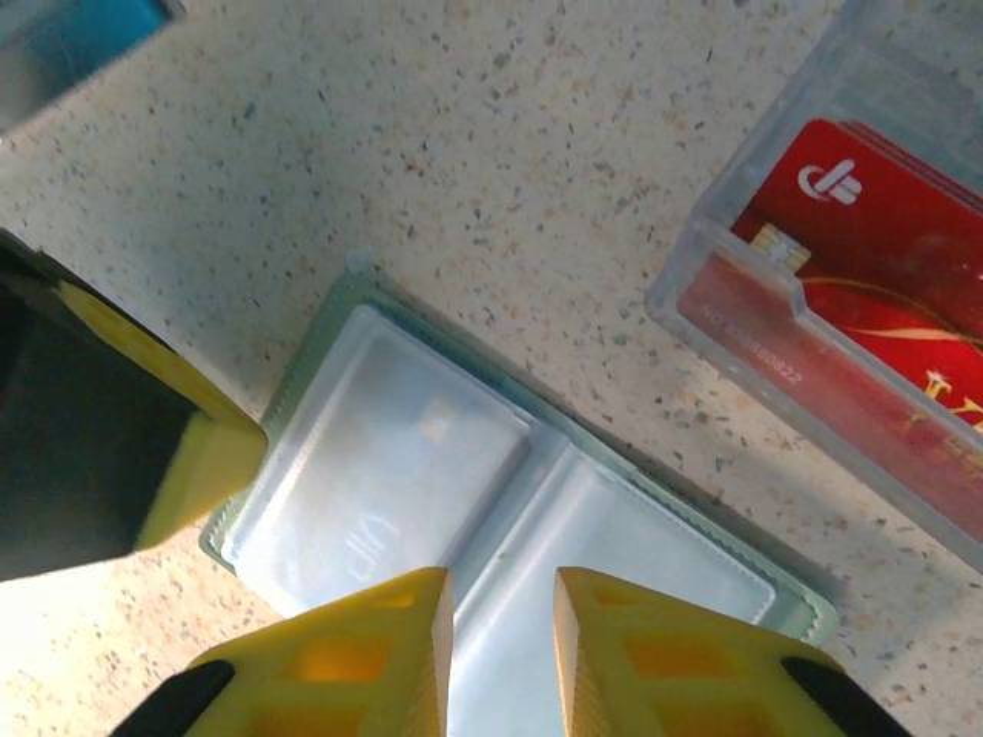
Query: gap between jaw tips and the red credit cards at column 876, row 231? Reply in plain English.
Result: roughly 92 millimeters
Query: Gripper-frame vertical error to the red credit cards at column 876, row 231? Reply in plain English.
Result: Move the gripper 48 millimeters up.
